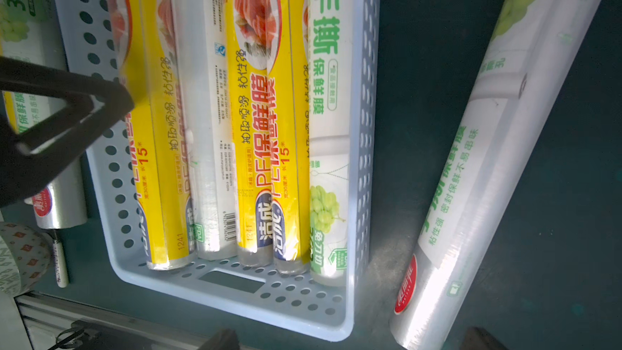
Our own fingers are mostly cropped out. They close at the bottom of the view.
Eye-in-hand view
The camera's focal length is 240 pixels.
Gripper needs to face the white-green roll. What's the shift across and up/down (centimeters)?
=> 8.4 centimeters to the right; 3.1 centimeters up.
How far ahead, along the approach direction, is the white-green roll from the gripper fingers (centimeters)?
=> ~8.8 centimeters.
